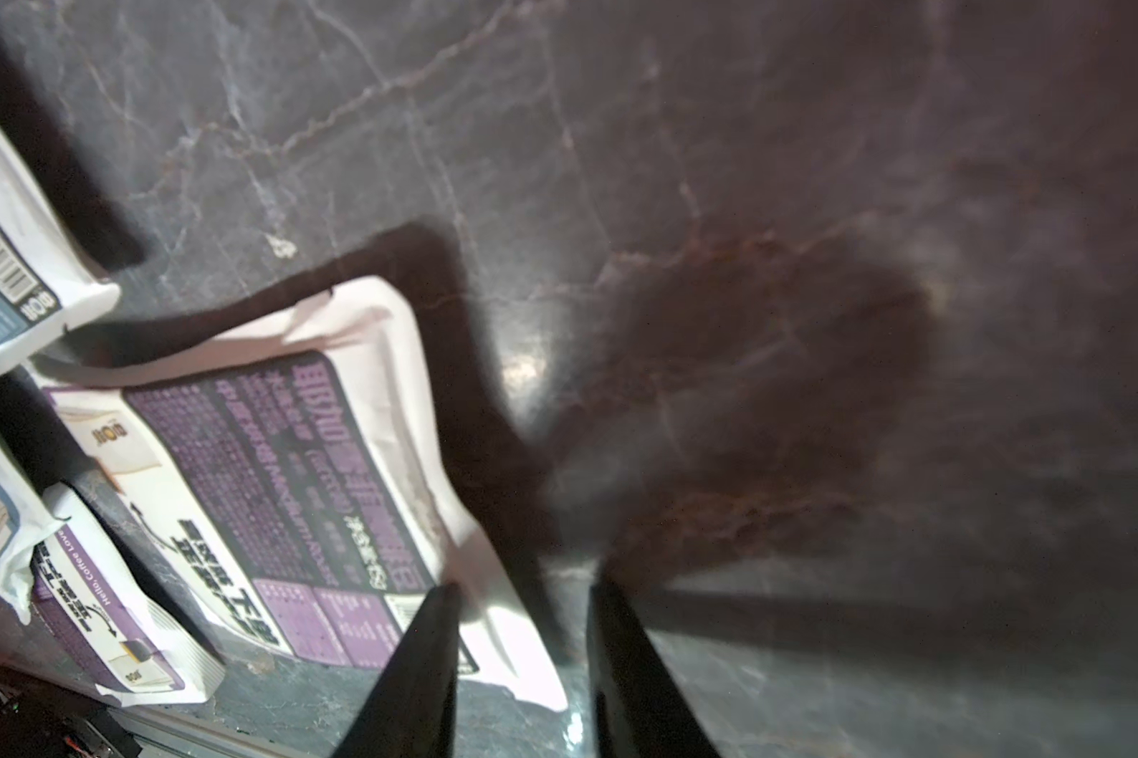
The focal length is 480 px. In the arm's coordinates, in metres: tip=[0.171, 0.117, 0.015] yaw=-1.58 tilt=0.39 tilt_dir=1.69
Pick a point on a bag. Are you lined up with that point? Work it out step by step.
Bag: pixel (264, 443)
Going straight down, the gripper lands at: (521, 607)
Error right in the image: about -0.049 m
Error up in the image: about 0.031 m
Image right, in the arm's axes = (cos(yaw), sin(yaw)) = (cos(-1.58), sin(-1.58)) = (-0.009, -1.000)
Image up, in the arm's axes = (-sin(yaw), cos(yaw)) = (1.000, -0.009)
Move = error right * image right + error up * image up = -0.049 * (-0.009, -1.000) + 0.031 * (1.000, -0.009) = (0.031, 0.049) m
Goal = tip + move = (0.171, 0.117) + (0.031, 0.049) = (0.202, 0.166) m
Distance to move = sqrt(0.031^2 + 0.049^2) = 0.058 m
Lined up (within 0.02 m)? 0.058 >= 0.02, so no
